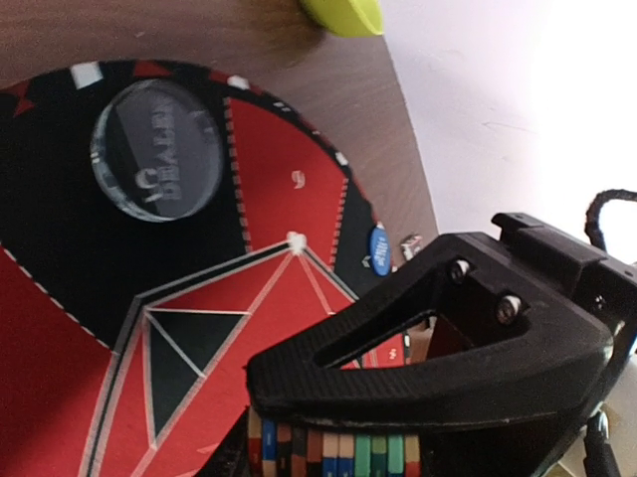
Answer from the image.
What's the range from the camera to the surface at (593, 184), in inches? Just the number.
20.0
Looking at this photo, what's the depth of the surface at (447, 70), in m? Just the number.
0.531
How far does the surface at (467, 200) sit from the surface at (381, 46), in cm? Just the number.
33.9
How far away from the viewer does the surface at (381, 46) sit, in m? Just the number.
0.464
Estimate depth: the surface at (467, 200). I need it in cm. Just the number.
62.7
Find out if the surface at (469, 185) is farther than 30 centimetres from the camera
yes
